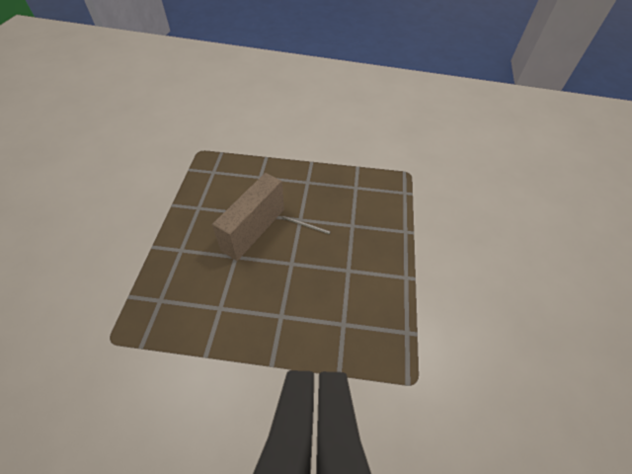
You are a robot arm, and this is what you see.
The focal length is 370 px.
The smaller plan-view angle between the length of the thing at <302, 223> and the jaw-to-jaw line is 20°.
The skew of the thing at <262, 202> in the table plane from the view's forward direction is 31°.
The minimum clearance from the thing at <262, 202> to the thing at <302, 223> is 0.5 cm.
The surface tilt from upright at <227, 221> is 90°.
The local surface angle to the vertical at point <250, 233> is 0°.
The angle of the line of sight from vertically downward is 36°.
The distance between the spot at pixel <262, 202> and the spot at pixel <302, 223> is 5.3 cm.
